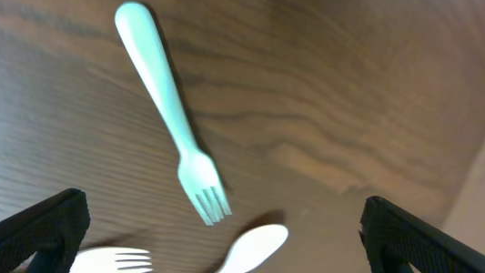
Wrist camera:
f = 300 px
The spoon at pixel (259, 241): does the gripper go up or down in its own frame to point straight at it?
For pointing at the spoon at pixel (259, 241), the required vertical shift in the end effector's frame is down.

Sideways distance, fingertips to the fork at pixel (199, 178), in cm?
1.7 centimetres to the left to line up with the fork at pixel (199, 178).

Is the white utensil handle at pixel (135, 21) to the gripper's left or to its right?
Hmm, left.

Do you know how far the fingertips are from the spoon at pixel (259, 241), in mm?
My estimate: 174 millimetres.

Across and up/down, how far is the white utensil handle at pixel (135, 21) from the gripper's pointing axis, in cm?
The in-plane displacement from the gripper axis to the white utensil handle at pixel (135, 21) amounts to 5.4 centimetres to the left and 4.5 centimetres up.

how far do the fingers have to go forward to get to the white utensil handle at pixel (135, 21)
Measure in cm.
11.3 centimetres along the approach axis.

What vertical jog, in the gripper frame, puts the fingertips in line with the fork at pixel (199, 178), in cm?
In the end effector's frame, the vertical correction needed to align with the fork at pixel (199, 178) is 6.4 centimetres down.

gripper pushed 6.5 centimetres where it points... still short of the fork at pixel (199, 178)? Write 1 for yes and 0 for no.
1

